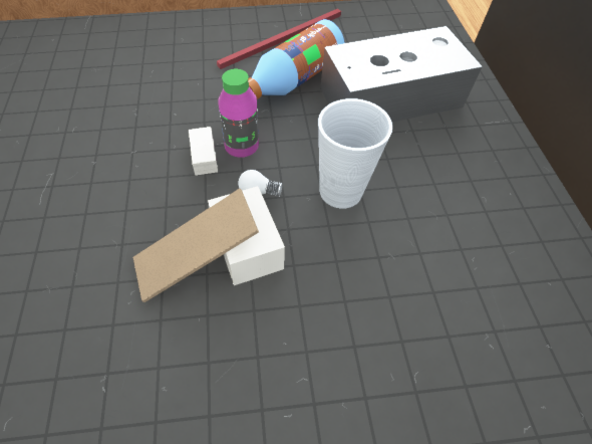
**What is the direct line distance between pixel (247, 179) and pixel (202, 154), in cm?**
7.6

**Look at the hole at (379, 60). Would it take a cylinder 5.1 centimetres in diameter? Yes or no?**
no

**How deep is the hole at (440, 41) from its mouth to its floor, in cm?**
0.5

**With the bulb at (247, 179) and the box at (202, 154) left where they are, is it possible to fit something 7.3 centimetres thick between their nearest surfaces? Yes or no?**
no

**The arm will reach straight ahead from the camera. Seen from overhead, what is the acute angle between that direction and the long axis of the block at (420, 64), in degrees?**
69

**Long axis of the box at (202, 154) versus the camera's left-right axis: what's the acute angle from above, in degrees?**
77

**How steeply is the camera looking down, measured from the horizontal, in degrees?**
56

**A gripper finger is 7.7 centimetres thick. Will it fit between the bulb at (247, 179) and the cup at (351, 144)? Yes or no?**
no

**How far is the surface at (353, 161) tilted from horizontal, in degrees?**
84

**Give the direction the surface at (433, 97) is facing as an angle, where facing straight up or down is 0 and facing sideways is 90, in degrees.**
90

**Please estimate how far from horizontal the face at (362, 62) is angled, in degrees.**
0

